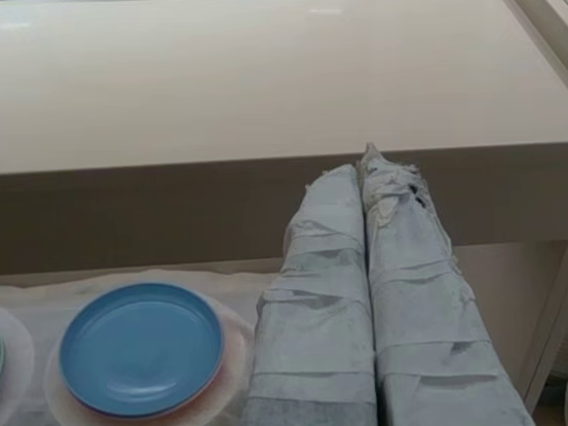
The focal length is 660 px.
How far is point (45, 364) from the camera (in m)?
0.794
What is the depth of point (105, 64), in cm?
51.3
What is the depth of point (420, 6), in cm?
58.5
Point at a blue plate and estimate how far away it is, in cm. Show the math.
Pixel: (142, 342)
Edges: (60, 350), (222, 350)
Size in the image = 222 − 60 = 162 px
Real size ≈ 19.3 cm
Depth = focal length × real size / size in the image = 660 × 19.3 / 162 = 78.6 cm
